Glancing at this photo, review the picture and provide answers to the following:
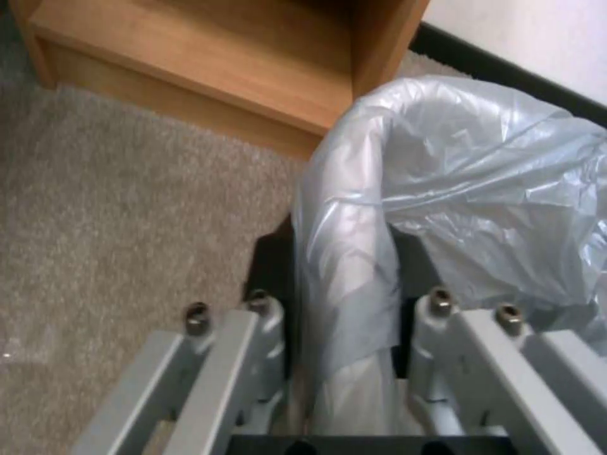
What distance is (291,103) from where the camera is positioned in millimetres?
387

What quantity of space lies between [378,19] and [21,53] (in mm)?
441

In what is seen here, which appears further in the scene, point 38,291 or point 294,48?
point 294,48

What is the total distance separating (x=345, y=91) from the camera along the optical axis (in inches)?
16.71

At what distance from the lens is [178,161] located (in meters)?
0.390

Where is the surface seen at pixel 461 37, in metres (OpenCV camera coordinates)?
(0.332, -0.293, 0.637)

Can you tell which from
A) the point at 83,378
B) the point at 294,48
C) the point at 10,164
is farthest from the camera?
the point at 294,48

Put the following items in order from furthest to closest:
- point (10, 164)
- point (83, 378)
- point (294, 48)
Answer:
point (294, 48) > point (10, 164) > point (83, 378)

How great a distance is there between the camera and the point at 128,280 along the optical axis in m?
0.323

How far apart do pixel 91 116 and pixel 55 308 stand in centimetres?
18.3

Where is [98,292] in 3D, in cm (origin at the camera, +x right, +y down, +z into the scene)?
(-20.9, 5.2, 31.1)

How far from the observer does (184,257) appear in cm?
34.8

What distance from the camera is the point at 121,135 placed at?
0.381 m

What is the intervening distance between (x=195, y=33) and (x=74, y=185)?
0.645 ft

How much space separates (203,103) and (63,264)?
20.2cm

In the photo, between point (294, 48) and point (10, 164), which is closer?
point (10, 164)

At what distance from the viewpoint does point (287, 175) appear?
430mm

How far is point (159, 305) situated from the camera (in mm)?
324

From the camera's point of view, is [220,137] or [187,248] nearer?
[187,248]

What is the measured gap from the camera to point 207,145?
0.410 metres

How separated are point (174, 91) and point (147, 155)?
69 millimetres

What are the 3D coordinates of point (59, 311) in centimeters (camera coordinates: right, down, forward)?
(-23.8, 6.4, 29.6)

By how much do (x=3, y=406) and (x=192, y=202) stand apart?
21.6 centimetres
